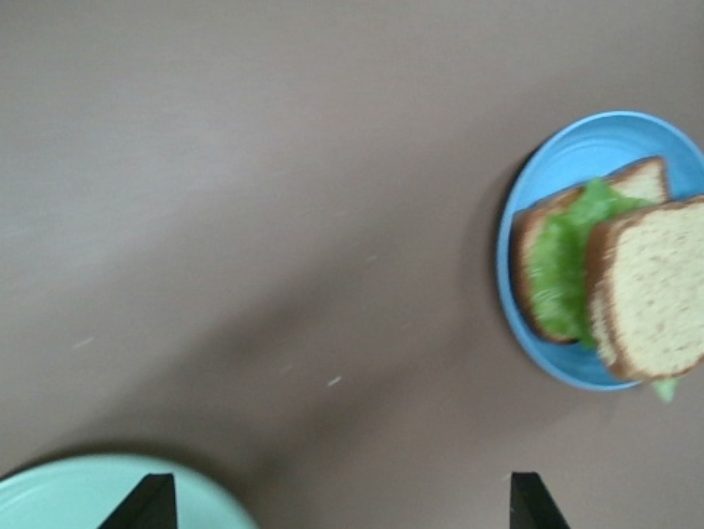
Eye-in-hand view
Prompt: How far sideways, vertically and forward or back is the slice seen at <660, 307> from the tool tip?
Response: 187 mm right, 21 mm up, 195 mm forward

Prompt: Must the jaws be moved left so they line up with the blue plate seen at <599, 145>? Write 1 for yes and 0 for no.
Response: 0

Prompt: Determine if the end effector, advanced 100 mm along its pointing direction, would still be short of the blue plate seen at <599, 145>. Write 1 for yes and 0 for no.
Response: 1

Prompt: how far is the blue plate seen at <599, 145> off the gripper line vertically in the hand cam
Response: 131 mm up

